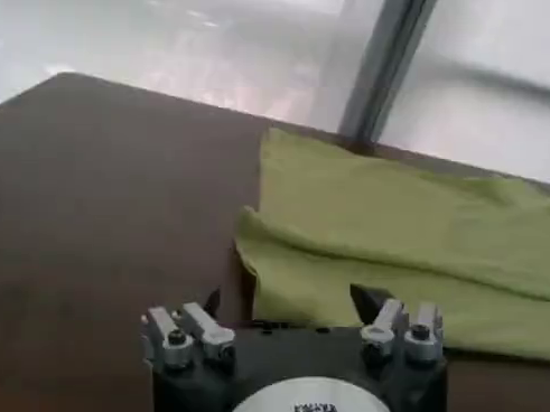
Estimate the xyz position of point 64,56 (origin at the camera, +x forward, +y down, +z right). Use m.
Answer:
(0.649, -0.266, -0.375)

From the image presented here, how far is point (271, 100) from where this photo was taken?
2.396 ft

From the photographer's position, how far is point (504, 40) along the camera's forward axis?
0.712 metres

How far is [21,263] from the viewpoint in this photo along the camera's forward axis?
223mm

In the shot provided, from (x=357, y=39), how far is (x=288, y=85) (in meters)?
0.153

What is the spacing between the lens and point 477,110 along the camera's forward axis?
2.565ft

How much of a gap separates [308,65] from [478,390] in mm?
607

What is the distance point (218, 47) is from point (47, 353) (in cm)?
61.2

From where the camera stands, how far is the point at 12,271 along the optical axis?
0.710 ft

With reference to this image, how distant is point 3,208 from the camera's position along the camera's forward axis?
257 mm

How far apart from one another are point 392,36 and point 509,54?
247 millimetres

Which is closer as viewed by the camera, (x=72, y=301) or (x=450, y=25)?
(x=72, y=301)

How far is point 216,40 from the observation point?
2.194 feet

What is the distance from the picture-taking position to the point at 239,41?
673 millimetres

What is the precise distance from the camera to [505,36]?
0.709 meters

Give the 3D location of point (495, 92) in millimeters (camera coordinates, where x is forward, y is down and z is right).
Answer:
(765, -235, 456)

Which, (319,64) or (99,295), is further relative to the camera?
(319,64)

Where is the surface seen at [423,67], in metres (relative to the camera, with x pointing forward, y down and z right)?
(0.724, -0.270, 0.292)

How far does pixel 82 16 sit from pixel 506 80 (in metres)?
0.815

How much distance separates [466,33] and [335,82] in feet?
0.852
